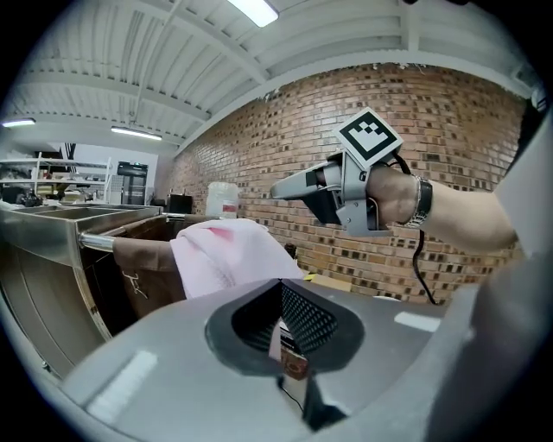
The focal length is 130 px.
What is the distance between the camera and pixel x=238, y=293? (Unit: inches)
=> 3.2 inches
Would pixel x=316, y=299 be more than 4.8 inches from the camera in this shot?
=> No
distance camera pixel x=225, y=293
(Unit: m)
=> 0.081 metres
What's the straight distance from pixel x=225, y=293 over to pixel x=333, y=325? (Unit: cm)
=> 7.0 centimetres
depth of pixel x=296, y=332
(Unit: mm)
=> 82 millimetres
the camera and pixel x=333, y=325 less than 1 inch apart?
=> No
